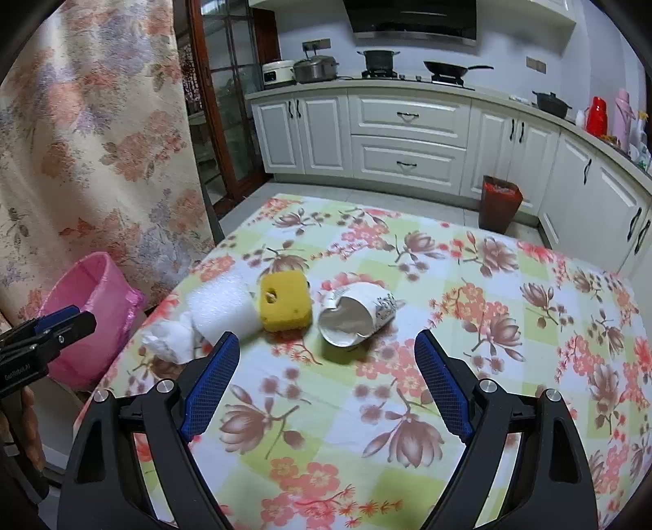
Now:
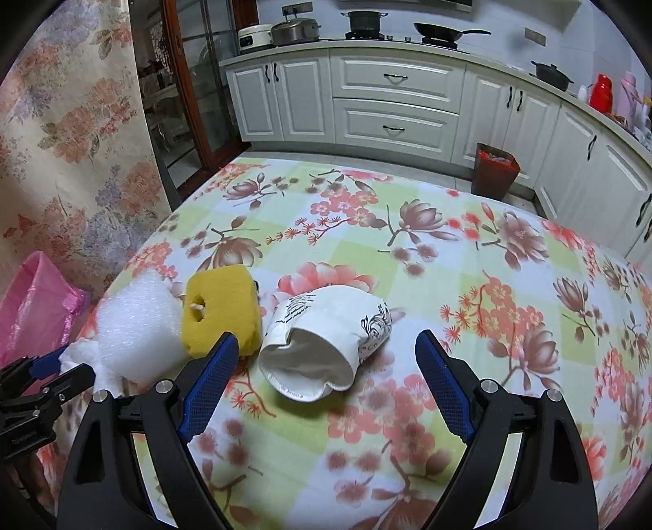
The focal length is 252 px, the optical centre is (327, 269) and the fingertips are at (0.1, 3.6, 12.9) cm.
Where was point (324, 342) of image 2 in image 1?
[360, 305]
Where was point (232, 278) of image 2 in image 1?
[293, 278]
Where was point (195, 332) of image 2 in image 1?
[270, 309]
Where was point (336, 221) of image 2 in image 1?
[360, 245]
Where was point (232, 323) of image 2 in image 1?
[296, 304]
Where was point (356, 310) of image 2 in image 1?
[375, 293]
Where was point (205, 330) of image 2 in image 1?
[277, 308]
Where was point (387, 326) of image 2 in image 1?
[393, 308]
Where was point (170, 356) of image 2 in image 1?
[249, 325]
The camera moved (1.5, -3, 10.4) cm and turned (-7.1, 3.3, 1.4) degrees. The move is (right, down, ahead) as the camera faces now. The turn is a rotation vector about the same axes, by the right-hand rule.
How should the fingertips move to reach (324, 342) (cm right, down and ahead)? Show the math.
In image 1: (360, 305)
Lens distortion: small
With the camera's turn undone = (360, 305) rotated by (7.1, -3.3, -1.4) degrees = (346, 273)
Shift in y = 273 - 342 = -69 px
Pixels from centre = 273 - 269 = 4 px
Depth = (focal length × move down - pixels from centre × move ahead) / shift = (252 × (-3) - 4 × 10.4) / (-69) = (-756 - 41.6) / (-69) = -797.6 / (-69) = 11.6 cm
Right of the camera = (x - centre x) × depth / focal length = (324 - 327) × 11.6 / 252 = -0.1 cm
Down from the camera = (y - centre y) × depth / focal length = (342 - 269) × 11.6 / 252 = 3.4 cm
From the fingertips = (right, down, depth) - fingertips = (-0.1, 3.4, 11.6) - (0.1, 3.6, 12.9) = (-0.2, -0.2, -1.3) cm
If I closed now, would that point be between the fingertips? yes
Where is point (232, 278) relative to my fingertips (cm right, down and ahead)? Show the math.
In image 1: (293, 278)
Lens distortion: too large to triangulate
Estimated depth ≈ 17.1 cm
Right of the camera ≈ -6.8 cm
Down from the camera ≈ 0.7 cm
From the fingertips = (right, down, depth) - fingertips = (-6.8, 0.7, 17.1) - (0.1, 3.6, 12.9) = (-6.9, -2.9, 4.2) cm
If I closed now, would that point be between the fingertips? no
